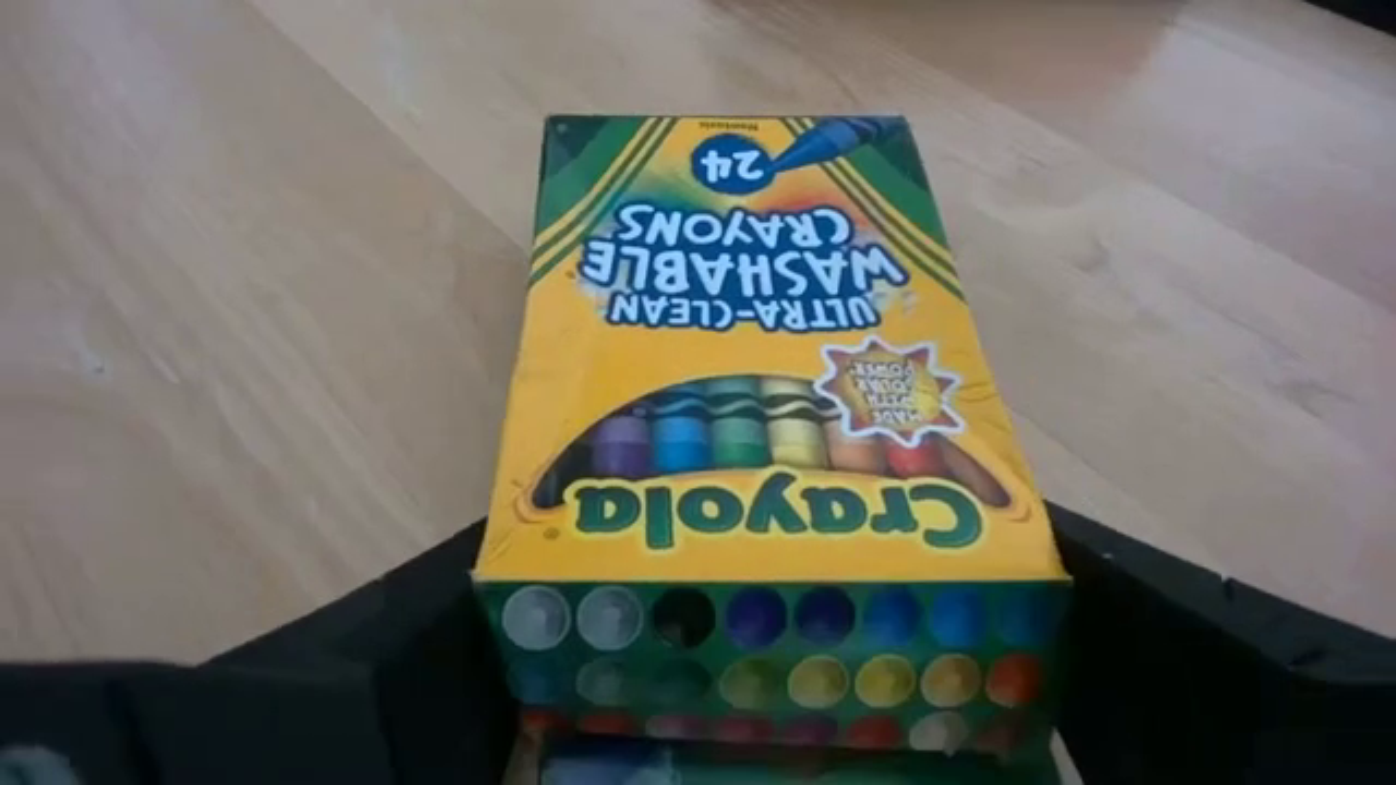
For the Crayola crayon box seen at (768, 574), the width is 6.0 cm.
